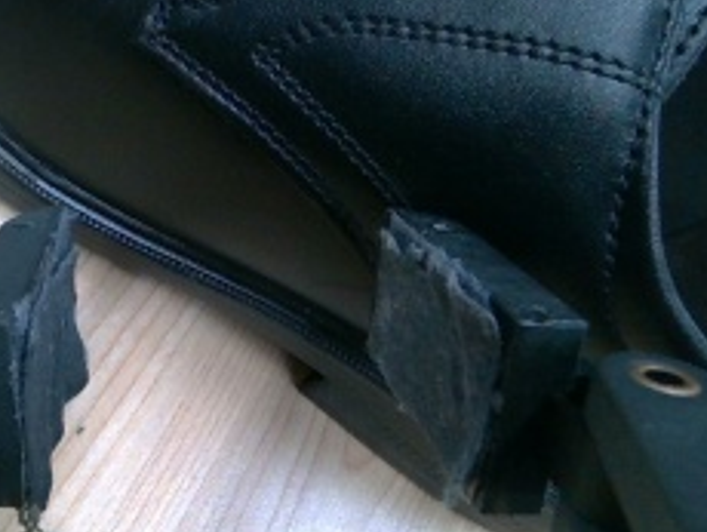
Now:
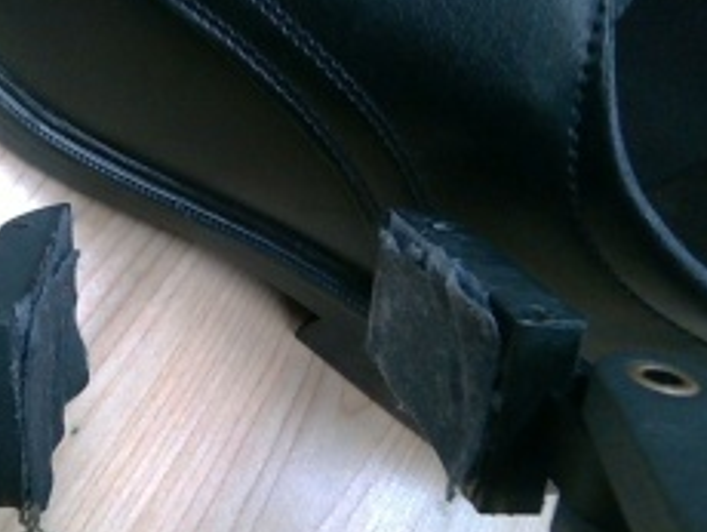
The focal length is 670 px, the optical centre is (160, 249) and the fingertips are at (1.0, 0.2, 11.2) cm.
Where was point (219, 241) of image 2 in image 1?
[221, 299]
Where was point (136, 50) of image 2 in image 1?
[140, 113]
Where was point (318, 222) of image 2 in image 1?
[330, 294]
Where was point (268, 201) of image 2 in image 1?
[276, 268]
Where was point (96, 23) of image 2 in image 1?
[97, 82]
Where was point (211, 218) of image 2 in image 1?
[216, 280]
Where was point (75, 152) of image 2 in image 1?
[73, 208]
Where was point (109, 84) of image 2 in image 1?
[109, 143]
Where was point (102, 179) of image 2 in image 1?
[102, 236]
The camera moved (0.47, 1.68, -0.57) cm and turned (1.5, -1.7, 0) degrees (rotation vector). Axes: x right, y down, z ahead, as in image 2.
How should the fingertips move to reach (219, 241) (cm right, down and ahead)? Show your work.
Match in image 1: (221, 299)
Lens distortion: small
Without the rotation = (221, 299) rotated by (-1.5, 1.7, 0) degrees = (241, 317)
Parallax in y = 317 - 241 = 76 px
Pixels from centre = 317 - 249 = 68 px
Depth = (focal length * move down - pixels from centre * move ahead) / parallax = (670 * 1.68 - 68 * (-0.57)) / 76 = (1125.6 - (-38.76)) / 76 = 1164.36 / 76 = 15.3 cm
Right of the camera = (x - centre x) * depth / focal length = (219 - 160) * 15.3 / 670 = 1.3 cm
Down from the camera = (y - centre y) * depth / focal length = (241 - 249) * 15.3 / 670 = -0.2 cm
Offset = (right, down, depth) - fingertips = (1.3, -0.2, 15.3) - (1.0, 0.2, 11.2) = (0.3, -0.4, 4.1) cm
If I closed now, would that point be between the fingertips? no
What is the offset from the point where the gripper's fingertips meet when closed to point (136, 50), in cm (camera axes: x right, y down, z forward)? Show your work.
Match in image 1: (140, 113)
Lens distortion: small
Without the rotation = (140, 113) rotated by (-1.5, 1.7, 0) degrees = (160, 131)
Parallax in y = 131 - 50 = 81 px
Pixels from centre = 131 - 249 = -118 px
Depth = (focal length * move down - pixels from centre * move ahead) / parallax = (670 * 1.68 - (-118) * (-0.57)) / 81 = (1125.6 - 67.26) / 81 = 1058.34 / 81 = 13.1 cm
Right of the camera = (x - centre x) * depth / focal length = (136 - 160) * 13.1 / 670 = -0.5 cm
Down from the camera = (y - centre y) * depth / focal length = (50 - 249) * 13.1 / 670 = -3.9 cm
Offset = (right, down, depth) - fingertips = (-0.5, -3.9, 13.1) - (1.0, 0.2, 11.2) = (-1.5, -4.1, 1.9) cm
If I closed now, would that point be between the fingertips? no
